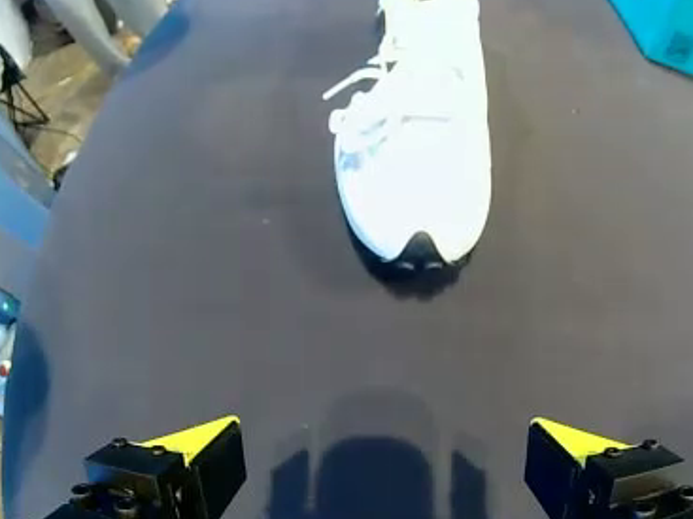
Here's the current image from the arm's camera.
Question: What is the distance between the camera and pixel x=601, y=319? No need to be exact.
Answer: 23 centimeters

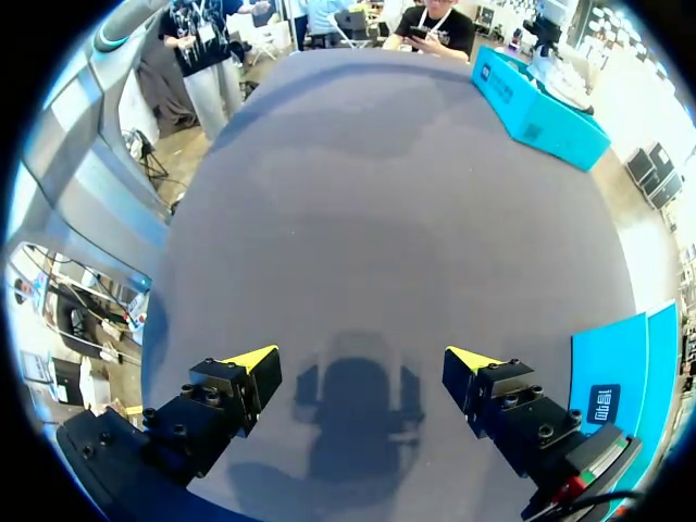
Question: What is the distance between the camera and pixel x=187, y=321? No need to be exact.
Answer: 23 centimeters

